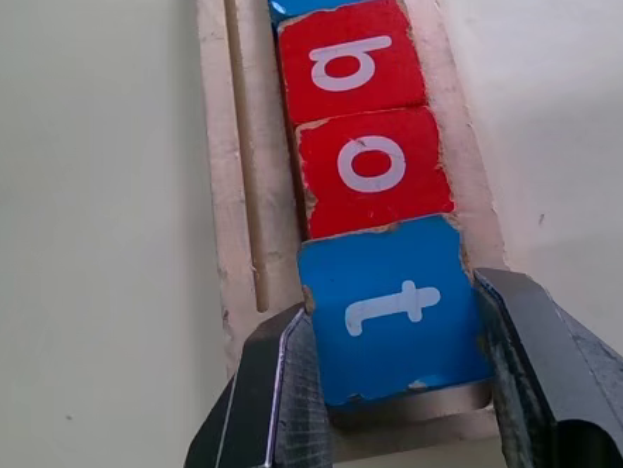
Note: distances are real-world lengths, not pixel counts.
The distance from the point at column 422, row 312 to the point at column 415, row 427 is 0.026 metres.
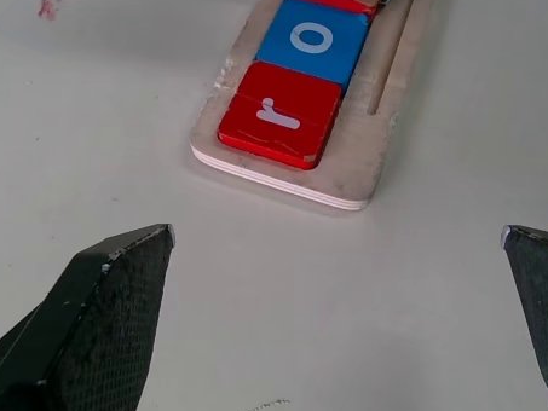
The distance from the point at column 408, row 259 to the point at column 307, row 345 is 0.039 metres.
